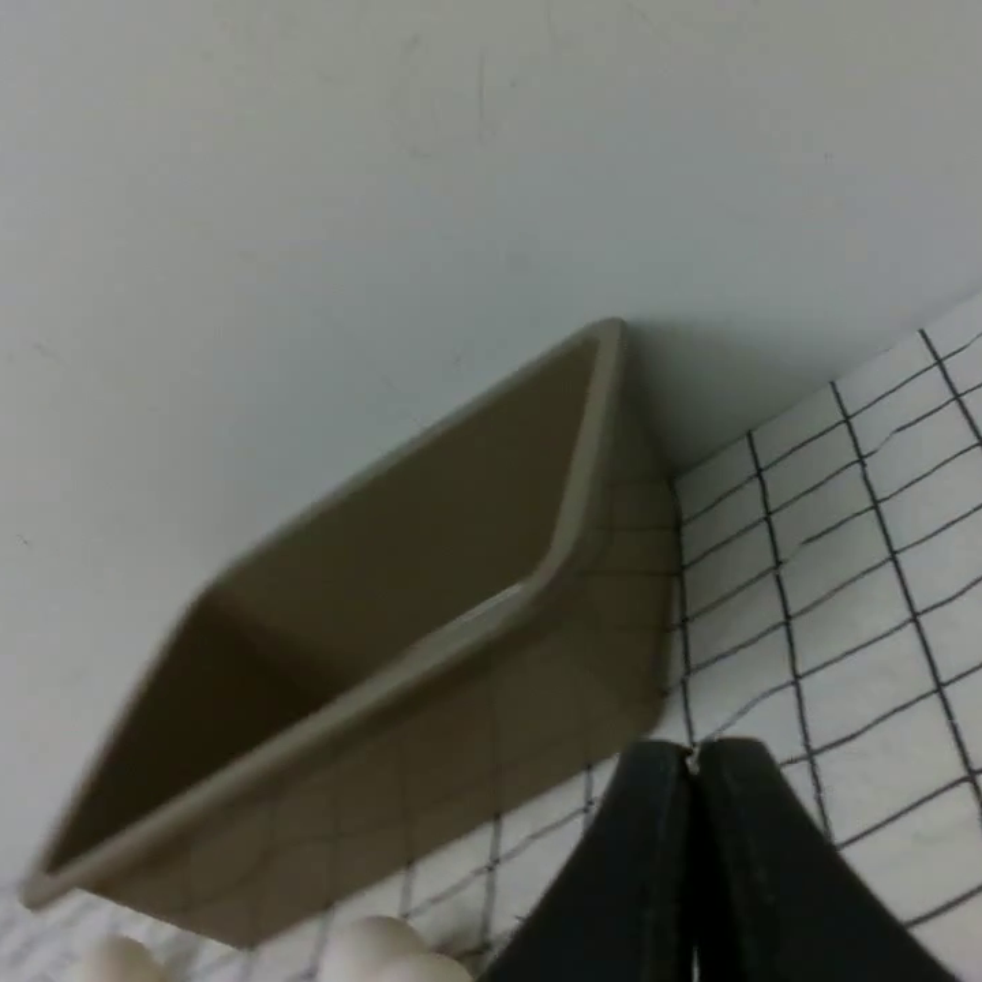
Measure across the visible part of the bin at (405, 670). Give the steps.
Real size ≈ 31.7 cm
Edge pixels: (35, 908), (671, 493)
Size in the image = √((671 − 35)² + (908 − 493)²) = 759 px
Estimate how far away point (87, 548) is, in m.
0.685
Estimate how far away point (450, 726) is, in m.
0.456
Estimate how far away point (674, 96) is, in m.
0.538
